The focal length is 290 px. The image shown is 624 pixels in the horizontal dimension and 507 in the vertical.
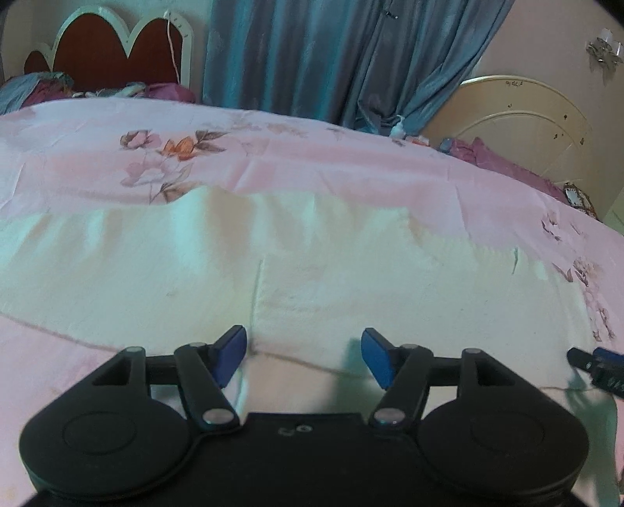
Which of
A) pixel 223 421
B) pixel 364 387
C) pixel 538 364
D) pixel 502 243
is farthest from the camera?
pixel 502 243

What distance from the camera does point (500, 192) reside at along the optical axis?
37.3 cm

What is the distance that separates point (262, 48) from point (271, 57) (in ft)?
0.219

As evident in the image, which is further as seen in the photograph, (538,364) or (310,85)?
(310,85)

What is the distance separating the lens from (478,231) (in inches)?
11.41

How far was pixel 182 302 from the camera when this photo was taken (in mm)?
169

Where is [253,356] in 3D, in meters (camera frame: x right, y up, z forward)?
(-0.027, -0.049, 0.148)

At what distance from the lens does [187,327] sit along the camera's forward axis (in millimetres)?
158

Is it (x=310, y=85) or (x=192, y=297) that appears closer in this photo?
(x=192, y=297)

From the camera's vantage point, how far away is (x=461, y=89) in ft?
3.730

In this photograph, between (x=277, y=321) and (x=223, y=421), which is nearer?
(x=223, y=421)

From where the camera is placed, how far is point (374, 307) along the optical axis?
0.612ft

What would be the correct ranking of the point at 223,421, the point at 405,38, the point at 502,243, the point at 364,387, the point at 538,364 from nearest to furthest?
the point at 223,421 < the point at 364,387 < the point at 538,364 < the point at 502,243 < the point at 405,38

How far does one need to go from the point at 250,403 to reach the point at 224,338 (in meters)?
0.037

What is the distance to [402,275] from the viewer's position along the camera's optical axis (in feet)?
0.696

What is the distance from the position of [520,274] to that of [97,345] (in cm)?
37.0

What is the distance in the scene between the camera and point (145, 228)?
0.203m

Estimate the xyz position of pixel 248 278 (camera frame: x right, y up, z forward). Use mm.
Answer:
(-36, -9, 183)

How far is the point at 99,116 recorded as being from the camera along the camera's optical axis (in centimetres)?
30.0

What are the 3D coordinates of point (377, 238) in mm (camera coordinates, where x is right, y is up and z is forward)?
(60, 22, 238)

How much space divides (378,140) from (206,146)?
9.43 inches

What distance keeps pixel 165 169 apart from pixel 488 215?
377 mm

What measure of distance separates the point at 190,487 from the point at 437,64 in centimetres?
160.7
